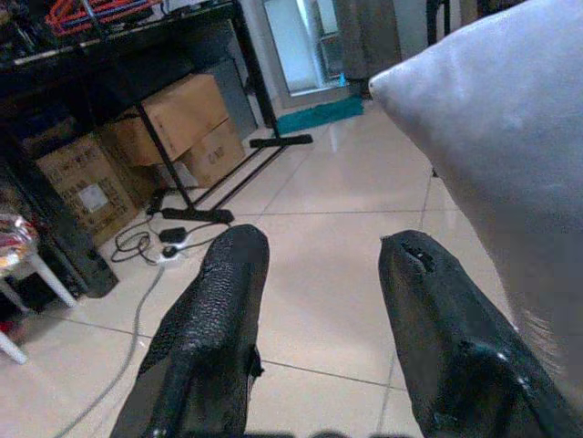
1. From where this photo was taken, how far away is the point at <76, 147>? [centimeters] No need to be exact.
137 cm
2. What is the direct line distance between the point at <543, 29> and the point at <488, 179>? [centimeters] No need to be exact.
9 cm
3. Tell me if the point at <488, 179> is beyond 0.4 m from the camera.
no
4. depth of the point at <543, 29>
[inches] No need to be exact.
8 in
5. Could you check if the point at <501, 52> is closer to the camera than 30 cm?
yes
